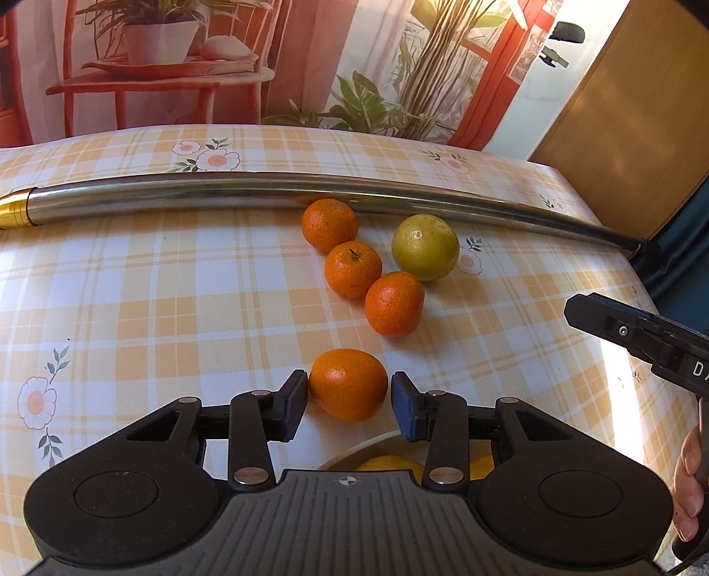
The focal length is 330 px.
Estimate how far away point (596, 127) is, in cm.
42.2
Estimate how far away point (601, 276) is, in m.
0.33
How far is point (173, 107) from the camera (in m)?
0.49
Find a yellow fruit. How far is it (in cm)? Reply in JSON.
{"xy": [424, 244], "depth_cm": 20.9}
